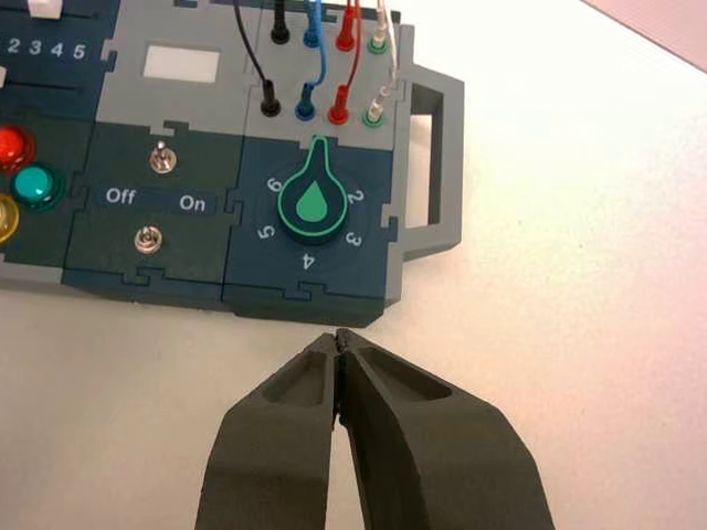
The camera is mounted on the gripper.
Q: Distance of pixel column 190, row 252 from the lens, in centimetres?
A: 28 centimetres
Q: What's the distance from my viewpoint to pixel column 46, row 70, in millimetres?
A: 295 millimetres
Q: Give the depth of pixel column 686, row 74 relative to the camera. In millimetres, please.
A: 454 millimetres
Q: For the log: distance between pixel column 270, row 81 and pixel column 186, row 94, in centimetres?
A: 6 centimetres
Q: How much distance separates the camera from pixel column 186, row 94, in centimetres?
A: 30 centimetres
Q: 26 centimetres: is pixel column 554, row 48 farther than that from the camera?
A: yes
